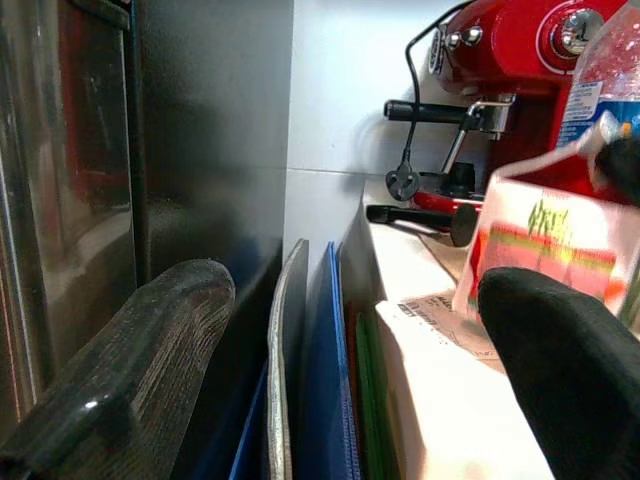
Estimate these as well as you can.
closer to camera (the point at x=399, y=331 vs the point at x=137, y=141) = point at x=137, y=141
the point at x=128, y=425 compared to the point at x=564, y=21, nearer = point at x=128, y=425
the point at x=606, y=283 depth (inches) = 6.7
